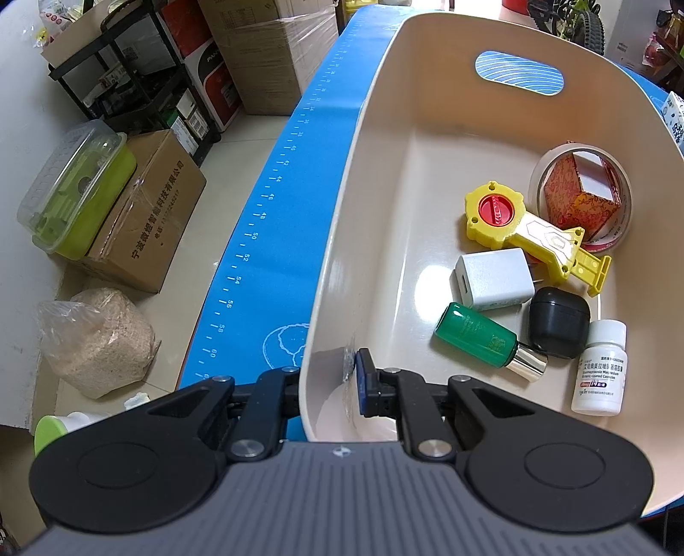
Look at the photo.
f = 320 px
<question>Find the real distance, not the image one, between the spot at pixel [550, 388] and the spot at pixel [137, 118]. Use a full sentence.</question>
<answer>The actual distance between the spot at pixel [550, 388] and the spot at pixel [137, 118] is close to 0.991 metres.</answer>
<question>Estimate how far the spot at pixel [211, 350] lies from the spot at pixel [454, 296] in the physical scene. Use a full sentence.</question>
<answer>Measured in 3D, the distance from the spot at pixel [454, 296] to the spot at pixel [211, 350] is 0.174 metres.</answer>
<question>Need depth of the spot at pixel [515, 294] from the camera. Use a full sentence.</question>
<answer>The distance from the camera to the spot at pixel [515, 294] is 0.172 metres.</answer>
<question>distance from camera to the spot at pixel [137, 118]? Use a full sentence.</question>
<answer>The camera sees the spot at pixel [137, 118] at a depth of 0.651 metres.</answer>
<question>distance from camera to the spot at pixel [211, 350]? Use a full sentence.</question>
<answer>By my estimate, the spot at pixel [211, 350] is 0.212 metres from the camera.</answer>
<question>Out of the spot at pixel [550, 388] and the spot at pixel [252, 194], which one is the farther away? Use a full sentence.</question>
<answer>Of the pair the spot at pixel [550, 388] and the spot at pixel [252, 194], the one farther out is the spot at pixel [252, 194].</answer>
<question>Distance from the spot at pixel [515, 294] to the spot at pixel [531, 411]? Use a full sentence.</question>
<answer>The estimated distance from the spot at pixel [515, 294] to the spot at pixel [531, 411] is 0.121 metres.</answer>
